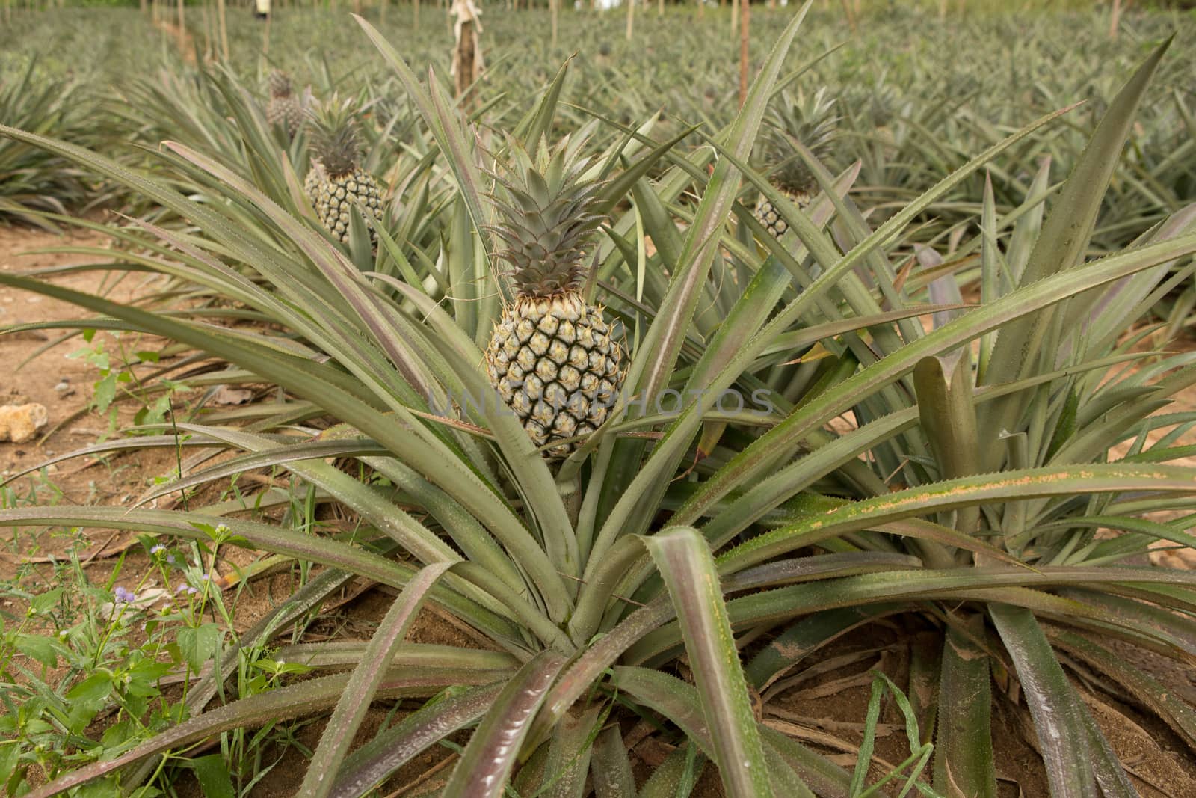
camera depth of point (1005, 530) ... 97.0 cm
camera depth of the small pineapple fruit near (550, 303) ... 84.5 cm
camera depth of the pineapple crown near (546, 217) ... 82.4 cm
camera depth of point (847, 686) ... 97.3 cm
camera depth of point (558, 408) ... 86.5 cm
